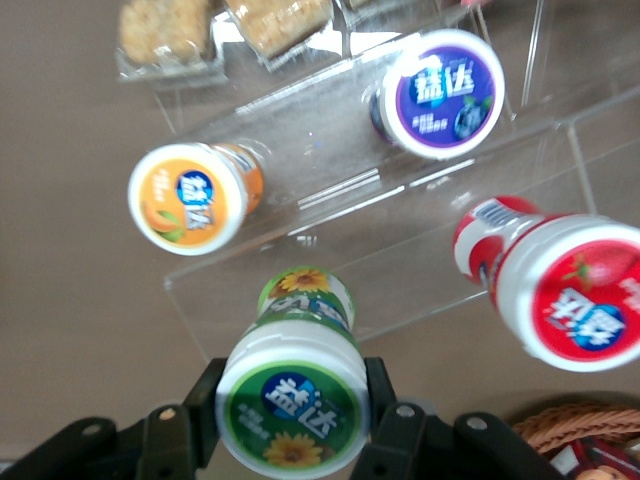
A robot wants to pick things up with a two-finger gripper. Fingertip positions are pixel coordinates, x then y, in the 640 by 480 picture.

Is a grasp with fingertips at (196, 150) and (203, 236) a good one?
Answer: No

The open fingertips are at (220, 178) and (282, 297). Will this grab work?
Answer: No

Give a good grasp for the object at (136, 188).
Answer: [[174, 127], [233, 256]]

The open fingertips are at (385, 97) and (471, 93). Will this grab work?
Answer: No

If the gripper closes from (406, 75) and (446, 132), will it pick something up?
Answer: No

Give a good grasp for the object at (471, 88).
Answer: [[403, 29], [451, 170]]

